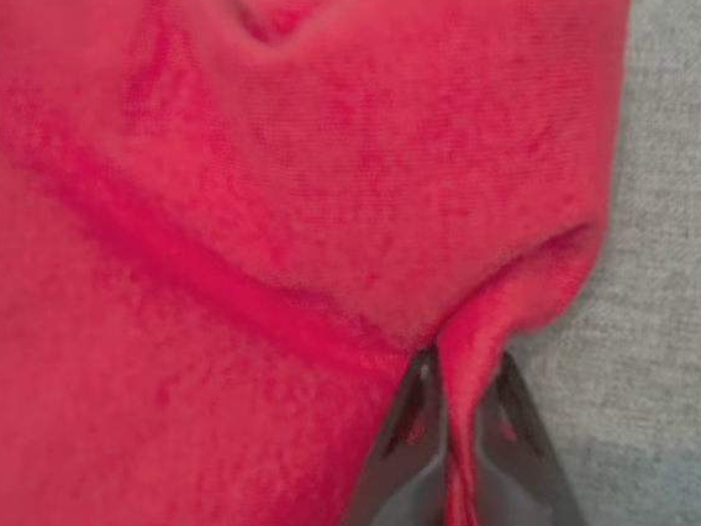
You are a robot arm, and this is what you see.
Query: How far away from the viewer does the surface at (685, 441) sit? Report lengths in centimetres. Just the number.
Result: 8.4
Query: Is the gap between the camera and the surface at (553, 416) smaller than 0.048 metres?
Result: Nope.
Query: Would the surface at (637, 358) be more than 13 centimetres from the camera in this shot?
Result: Nope.
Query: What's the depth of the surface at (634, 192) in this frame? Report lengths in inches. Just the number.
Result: 3.7
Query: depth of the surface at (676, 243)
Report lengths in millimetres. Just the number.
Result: 90
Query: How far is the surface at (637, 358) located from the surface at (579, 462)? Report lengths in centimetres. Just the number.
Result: 1.9
